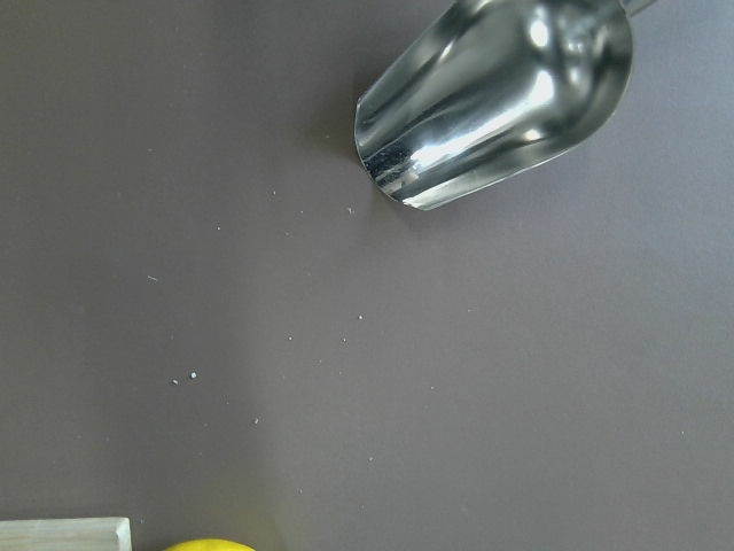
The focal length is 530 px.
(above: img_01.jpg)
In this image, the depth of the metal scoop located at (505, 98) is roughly 28.0 cm.
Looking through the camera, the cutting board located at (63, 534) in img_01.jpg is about 30.5 cm away.
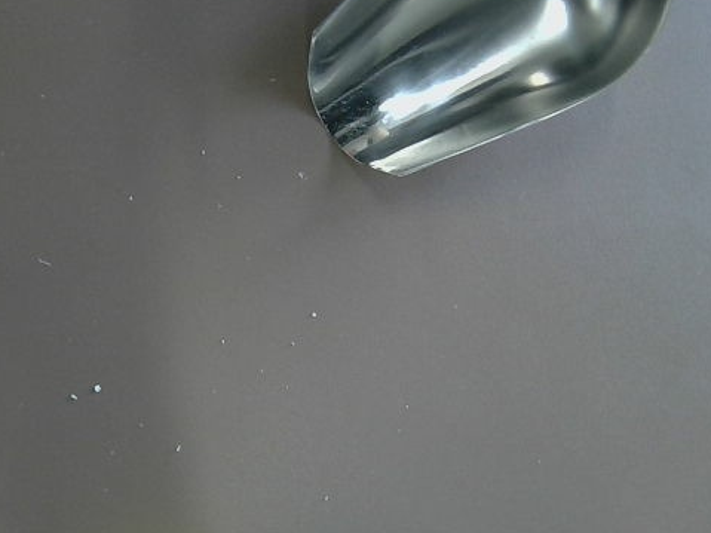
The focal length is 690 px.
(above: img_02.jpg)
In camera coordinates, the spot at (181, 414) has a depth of 31.0 cm.
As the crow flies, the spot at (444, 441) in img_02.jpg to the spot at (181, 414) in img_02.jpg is 12.3 cm.
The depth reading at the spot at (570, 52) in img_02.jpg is 28.4 cm.
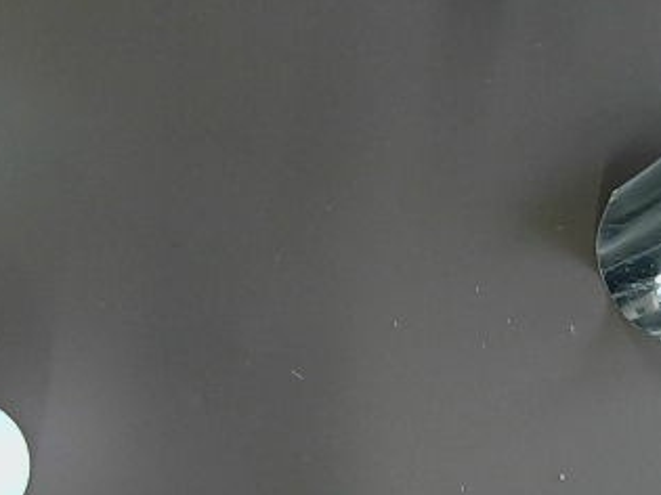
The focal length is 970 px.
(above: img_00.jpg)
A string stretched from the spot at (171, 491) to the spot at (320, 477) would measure 6.3 cm.
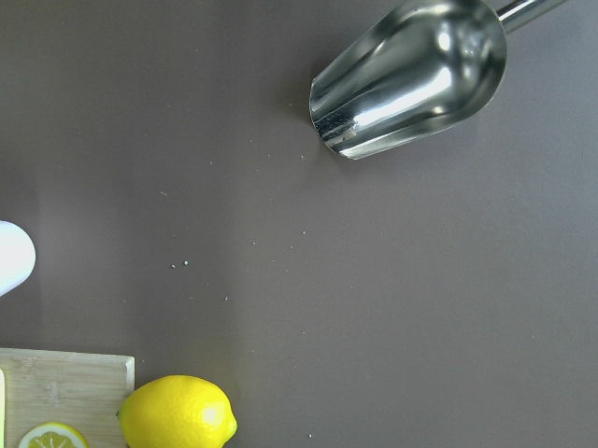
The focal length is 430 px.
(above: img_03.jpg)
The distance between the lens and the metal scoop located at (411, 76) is 32.4 cm.
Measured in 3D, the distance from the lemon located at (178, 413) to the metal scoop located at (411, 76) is 30.8 cm.
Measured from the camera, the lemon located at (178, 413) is 32.5 cm away.
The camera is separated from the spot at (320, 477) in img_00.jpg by 41.1 cm.
